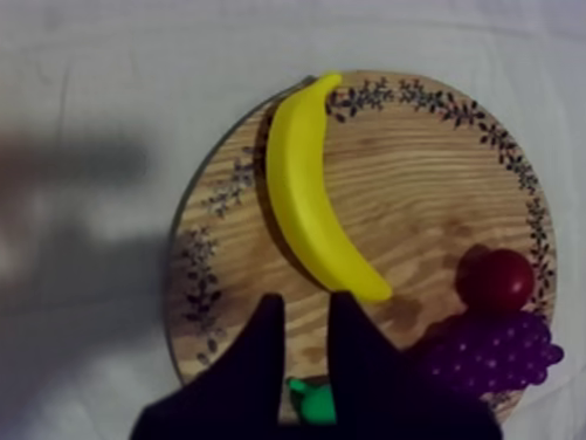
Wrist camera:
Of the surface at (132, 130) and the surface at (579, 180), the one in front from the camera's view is the surface at (132, 130).
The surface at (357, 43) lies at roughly 0.336 m from the camera.
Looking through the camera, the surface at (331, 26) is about 0.331 m away.
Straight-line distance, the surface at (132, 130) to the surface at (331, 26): 0.171 m.
